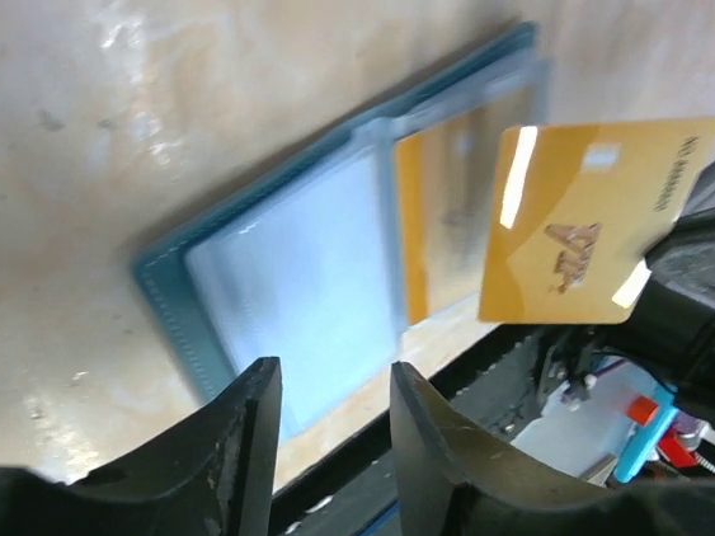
how far ahead of the gripper tips is the gold card seen at (593,180) along its axis
Measure in meters. Use a full sentence. Answer: Along the tool axis, the gold card seen at (593,180) sits beyond the tool tip by 0.046 metres.
How far left/right must the TCP travel to sit in line with the gold card seen at (593,180) (meters)? Use a full sentence. Answer: Taken left-right from the claw, the gold card seen at (593,180) is located 0.075 metres to the right.
